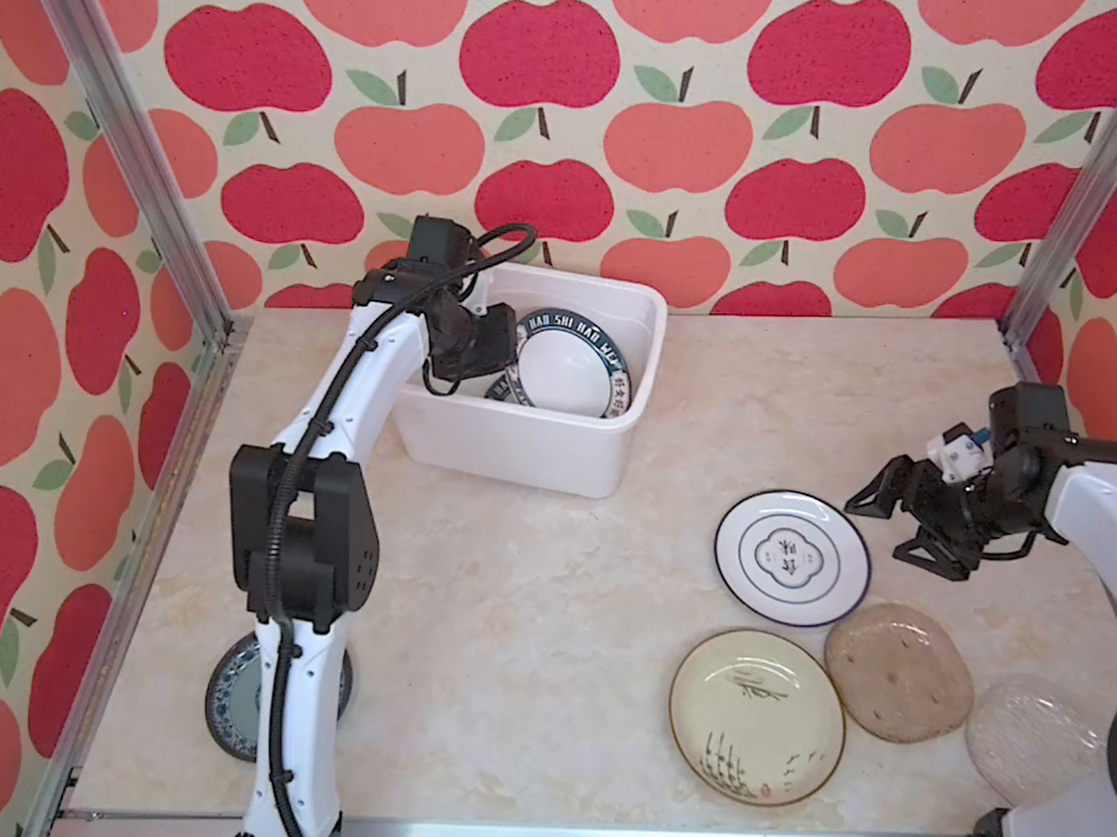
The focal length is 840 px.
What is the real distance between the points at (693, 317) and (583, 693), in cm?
59.3
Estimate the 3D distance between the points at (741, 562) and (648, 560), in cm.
10.8
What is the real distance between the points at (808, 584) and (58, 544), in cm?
82.2
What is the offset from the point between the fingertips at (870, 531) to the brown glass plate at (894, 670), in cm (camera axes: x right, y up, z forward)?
3.2, -15.4, 1.8
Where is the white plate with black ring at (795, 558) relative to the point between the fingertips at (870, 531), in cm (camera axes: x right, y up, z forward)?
-5.5, -4.7, 9.5
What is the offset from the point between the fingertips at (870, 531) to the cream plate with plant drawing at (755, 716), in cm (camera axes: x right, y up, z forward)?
-12.9, -18.5, -3.1
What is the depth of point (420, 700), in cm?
89.1
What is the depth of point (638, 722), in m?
0.867
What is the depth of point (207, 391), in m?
1.217
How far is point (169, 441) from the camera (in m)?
1.160
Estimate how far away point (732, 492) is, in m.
1.051
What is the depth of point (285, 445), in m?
0.607
